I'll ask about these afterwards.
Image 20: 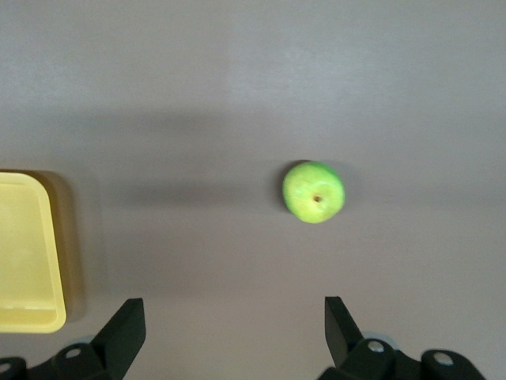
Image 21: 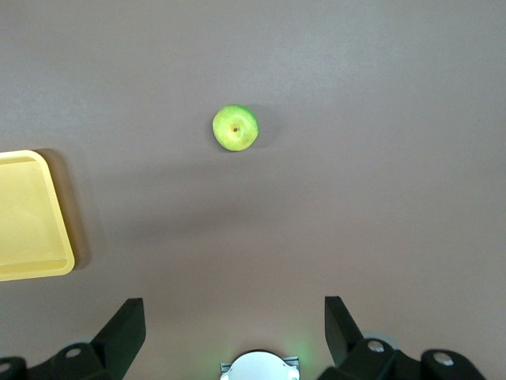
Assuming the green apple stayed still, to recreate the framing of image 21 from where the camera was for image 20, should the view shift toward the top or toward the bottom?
toward the bottom
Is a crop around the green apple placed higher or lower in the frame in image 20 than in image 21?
lower
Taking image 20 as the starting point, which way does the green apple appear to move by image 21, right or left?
left
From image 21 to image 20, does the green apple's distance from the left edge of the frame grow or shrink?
grow
